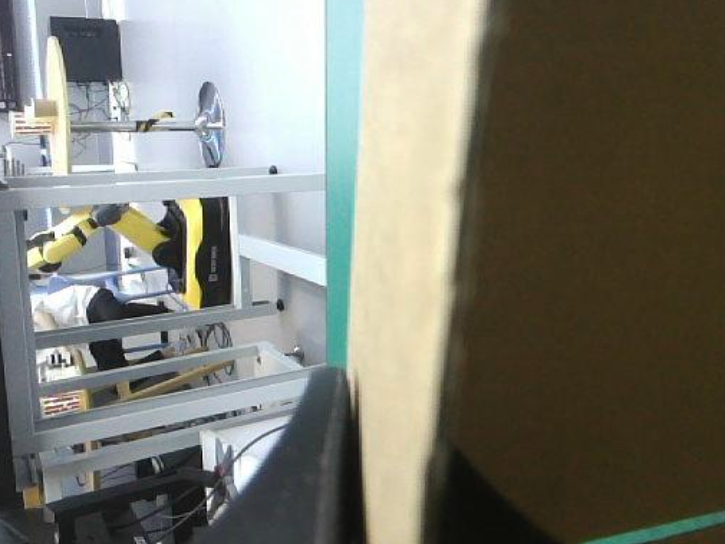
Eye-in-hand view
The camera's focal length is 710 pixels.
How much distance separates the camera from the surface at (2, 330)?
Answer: Approximately 4.6 feet.
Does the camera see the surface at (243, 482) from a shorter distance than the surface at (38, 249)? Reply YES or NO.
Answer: YES.
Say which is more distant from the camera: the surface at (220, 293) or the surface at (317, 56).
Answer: The surface at (220, 293).
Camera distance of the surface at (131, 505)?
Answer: Approximately 4.9 feet.
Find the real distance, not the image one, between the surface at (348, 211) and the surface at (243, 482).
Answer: Approximately 3.7 feet.
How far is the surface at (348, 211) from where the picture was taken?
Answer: Approximately 1.8 feet.
